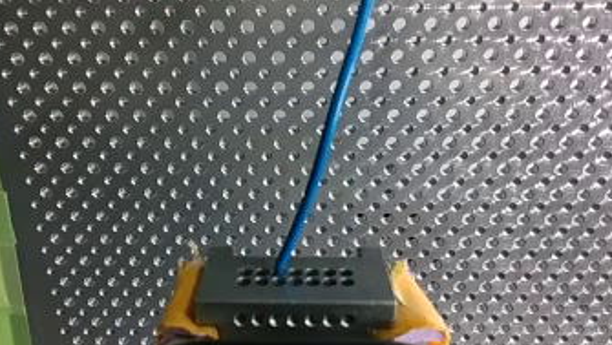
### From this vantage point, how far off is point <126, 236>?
0.429 metres

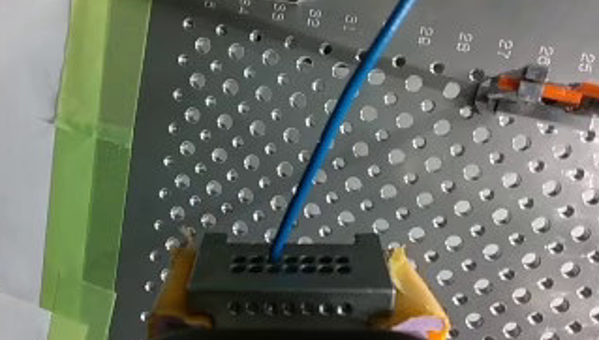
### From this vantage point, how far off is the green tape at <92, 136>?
0.342 metres

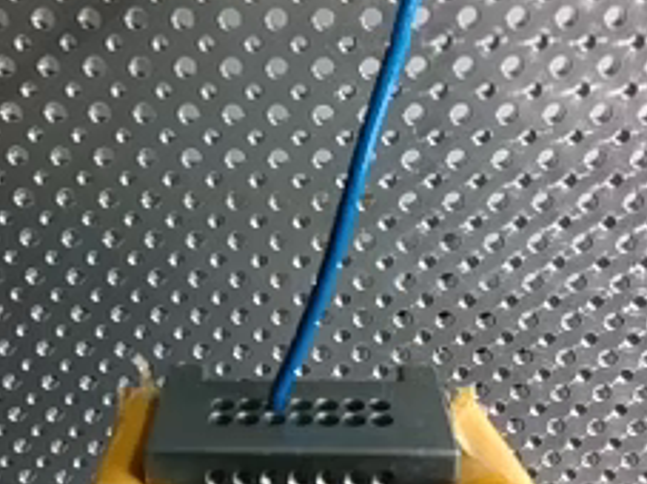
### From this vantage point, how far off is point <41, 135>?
0.393 metres

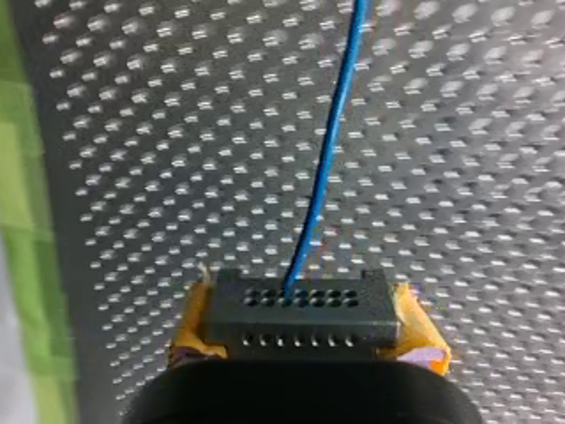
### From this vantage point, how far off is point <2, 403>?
0.496 metres

